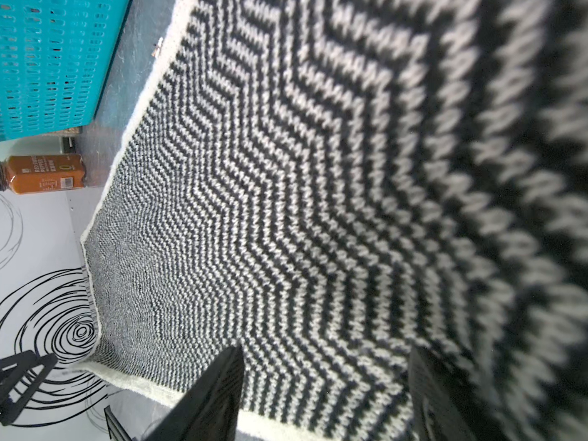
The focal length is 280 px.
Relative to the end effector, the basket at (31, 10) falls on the left.
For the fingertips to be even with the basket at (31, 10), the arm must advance 0.164 m.
